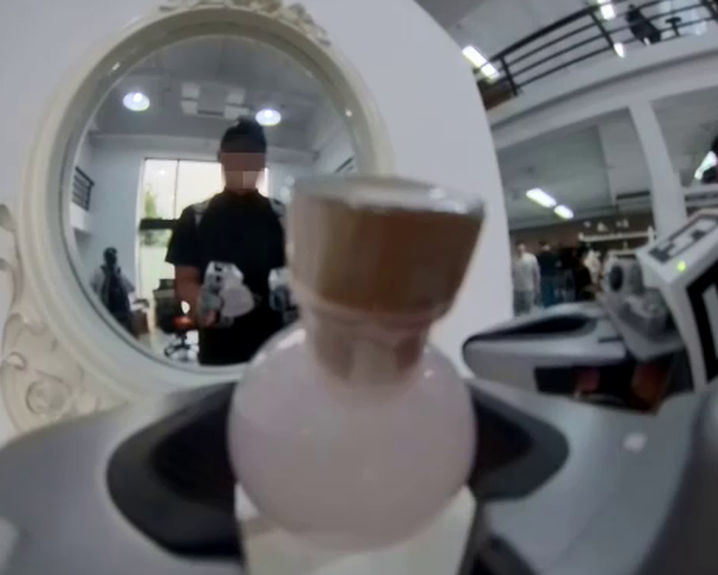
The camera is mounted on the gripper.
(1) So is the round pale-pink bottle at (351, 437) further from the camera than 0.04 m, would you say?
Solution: yes
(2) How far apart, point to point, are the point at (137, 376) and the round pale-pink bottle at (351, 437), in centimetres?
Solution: 27.3
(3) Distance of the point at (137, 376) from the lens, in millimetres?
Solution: 191
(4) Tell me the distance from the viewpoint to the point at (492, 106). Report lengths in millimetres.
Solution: 2035
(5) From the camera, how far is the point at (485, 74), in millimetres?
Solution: 1934
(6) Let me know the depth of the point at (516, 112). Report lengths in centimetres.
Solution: 175.7
